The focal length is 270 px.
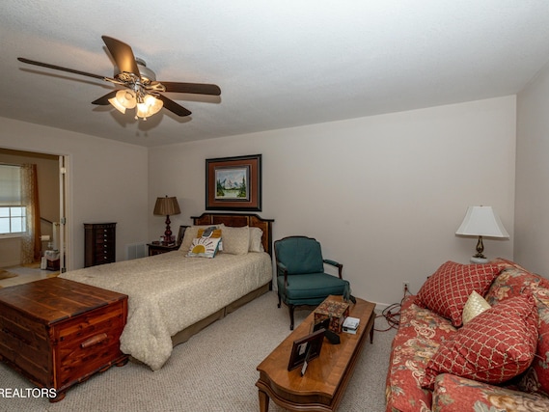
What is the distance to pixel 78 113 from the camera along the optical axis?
342 centimetres

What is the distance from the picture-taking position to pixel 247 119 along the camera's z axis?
11.8 feet

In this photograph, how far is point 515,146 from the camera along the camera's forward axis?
2772 mm

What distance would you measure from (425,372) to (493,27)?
207 cm

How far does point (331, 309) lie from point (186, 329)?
1444mm

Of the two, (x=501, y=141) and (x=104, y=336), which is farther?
(x=501, y=141)

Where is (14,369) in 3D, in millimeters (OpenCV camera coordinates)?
(-2033, 1280, 2167)

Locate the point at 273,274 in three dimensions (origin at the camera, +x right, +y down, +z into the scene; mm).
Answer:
(-11, 1067, 4242)

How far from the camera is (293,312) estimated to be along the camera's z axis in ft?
10.1

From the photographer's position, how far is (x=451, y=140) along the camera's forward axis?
9.97 ft

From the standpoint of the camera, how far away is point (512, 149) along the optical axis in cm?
279

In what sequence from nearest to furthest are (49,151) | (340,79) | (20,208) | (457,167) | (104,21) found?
1. (104,21)
2. (340,79)
3. (457,167)
4. (49,151)
5. (20,208)

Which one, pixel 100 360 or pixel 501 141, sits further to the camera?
pixel 501 141

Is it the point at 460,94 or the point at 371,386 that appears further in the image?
the point at 460,94

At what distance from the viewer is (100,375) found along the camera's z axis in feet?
7.13

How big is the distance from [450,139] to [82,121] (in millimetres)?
4657

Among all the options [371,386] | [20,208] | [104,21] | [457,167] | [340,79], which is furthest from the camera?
[20,208]

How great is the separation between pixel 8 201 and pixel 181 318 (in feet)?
18.1

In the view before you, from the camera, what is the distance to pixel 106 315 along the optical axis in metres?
2.21

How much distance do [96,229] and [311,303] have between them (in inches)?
142

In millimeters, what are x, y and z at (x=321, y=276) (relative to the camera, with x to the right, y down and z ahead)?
(584, 867, 3348)

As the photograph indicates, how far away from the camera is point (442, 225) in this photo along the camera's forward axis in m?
3.11

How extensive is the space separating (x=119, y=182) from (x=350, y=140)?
13.5 feet
